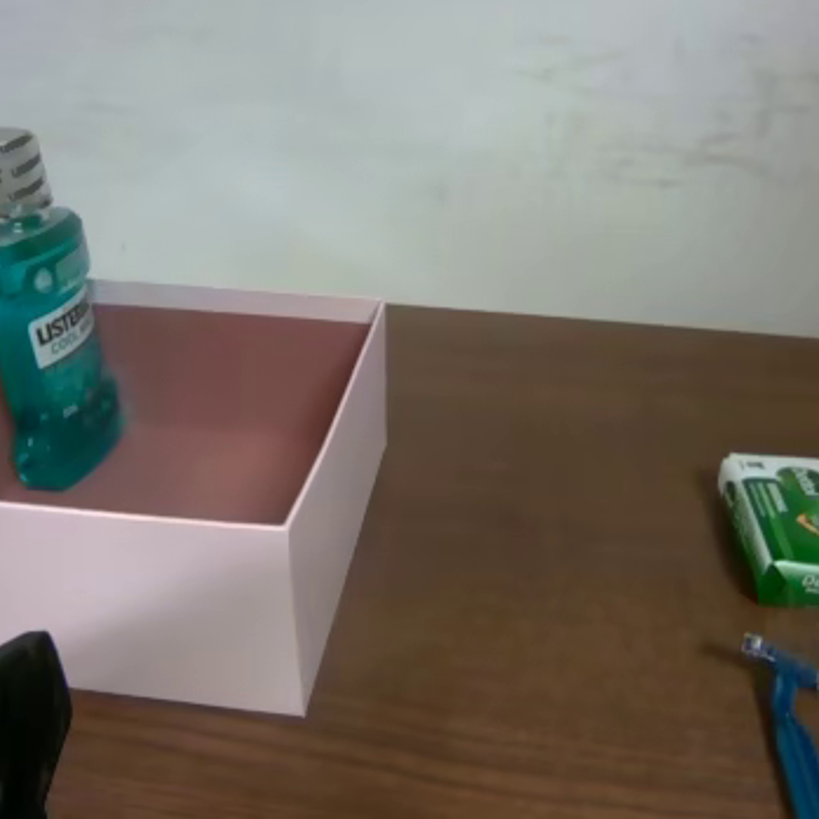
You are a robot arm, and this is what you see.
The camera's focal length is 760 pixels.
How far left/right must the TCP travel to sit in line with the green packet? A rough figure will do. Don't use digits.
right: seventeen centimetres

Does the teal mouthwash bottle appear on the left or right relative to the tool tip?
left

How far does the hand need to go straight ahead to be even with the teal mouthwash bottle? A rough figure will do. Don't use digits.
twenty-six centimetres

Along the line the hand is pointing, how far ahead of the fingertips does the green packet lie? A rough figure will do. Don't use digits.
twenty-two centimetres

